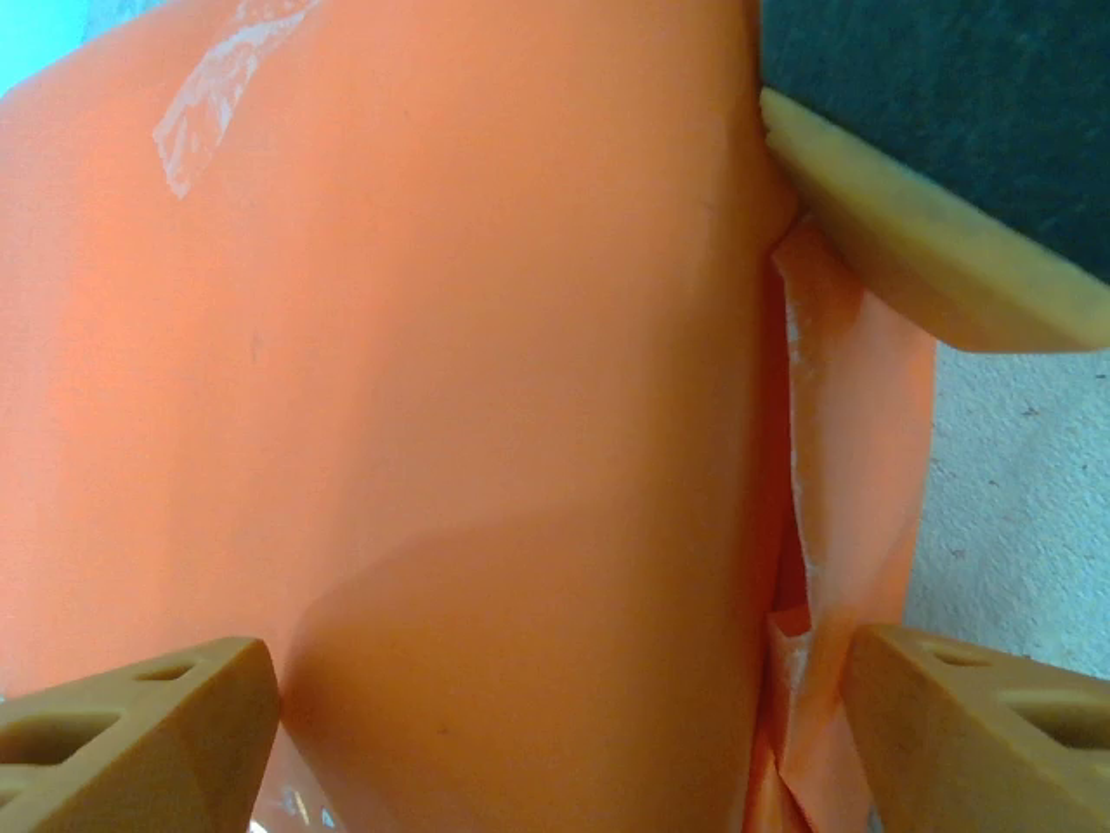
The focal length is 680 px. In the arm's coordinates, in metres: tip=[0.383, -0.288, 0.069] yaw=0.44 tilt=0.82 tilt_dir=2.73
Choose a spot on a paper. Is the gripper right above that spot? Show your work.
Paper: at (469, 434)
Spot straight below the gripper: (553, 658)
Gap right in the image ~ -0.002 m
Gap up in the image ~ 0.029 m
Image right, in the arm's axes = (cos(yaw), sin(yaw)) = (cos(0.44), sin(0.44)) = (0.905, 0.426)
Image up, in the arm's axes = (-sin(yaw), cos(yaw)) = (-0.426, 0.905)
Move = gap right * image right + gap up * image up = -0.002 * (0.905, 0.426) + 0.029 * (-0.426, 0.905) = (-0.014, 0.025) m
Target = tip + move = (0.383, -0.288) + (-0.014, 0.025) = (0.369, -0.263) m
Length of the move = sqrt((-0.014)**2 + 0.025**2) = 0.029 m
Lined up (within 0.02 m)? 0.029 >= 0.02, so no
